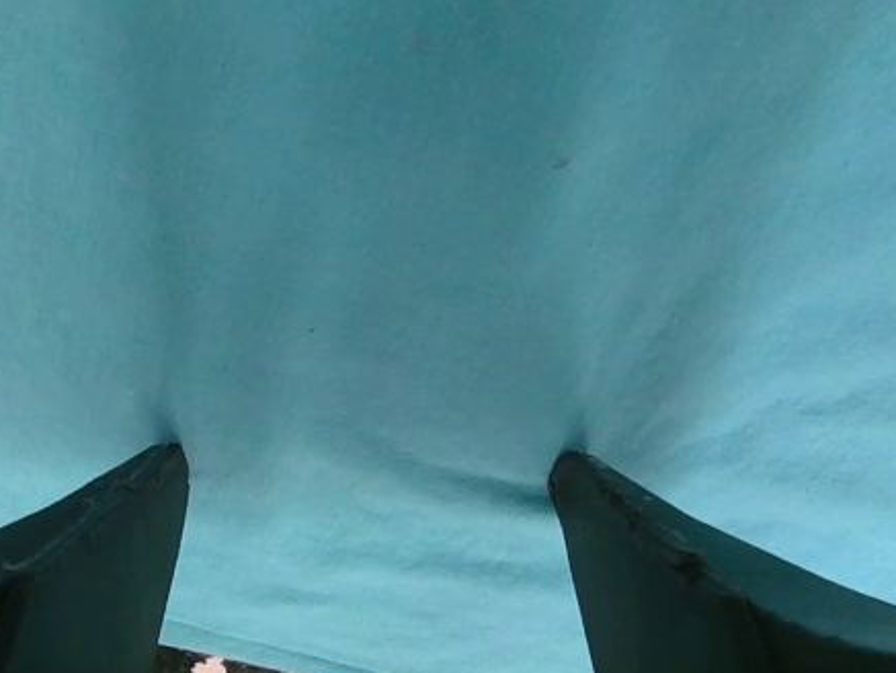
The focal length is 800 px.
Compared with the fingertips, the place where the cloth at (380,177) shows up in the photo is higher.
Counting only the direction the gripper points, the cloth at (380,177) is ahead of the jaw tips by 1.3 cm.
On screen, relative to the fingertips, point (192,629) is lower.
